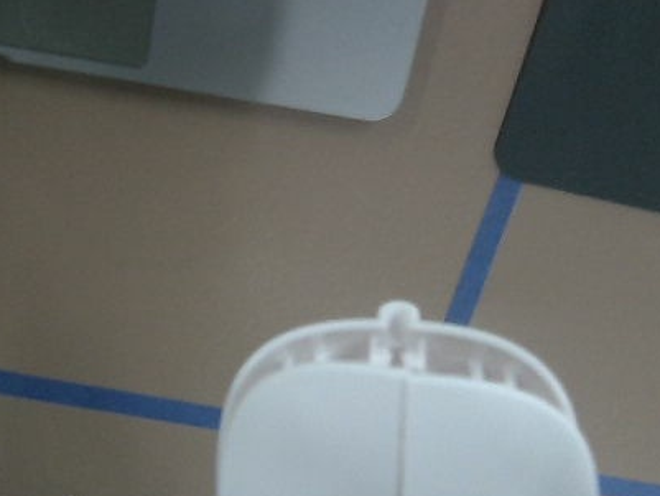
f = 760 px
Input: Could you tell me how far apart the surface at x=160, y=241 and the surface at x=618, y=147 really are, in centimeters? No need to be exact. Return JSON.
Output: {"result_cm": 17}
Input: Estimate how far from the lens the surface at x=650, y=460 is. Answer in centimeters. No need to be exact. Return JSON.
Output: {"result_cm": 33}
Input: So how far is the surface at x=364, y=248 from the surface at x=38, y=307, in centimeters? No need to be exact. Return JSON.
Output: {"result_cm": 12}
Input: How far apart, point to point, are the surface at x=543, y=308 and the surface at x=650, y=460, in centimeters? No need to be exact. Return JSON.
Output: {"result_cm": 9}
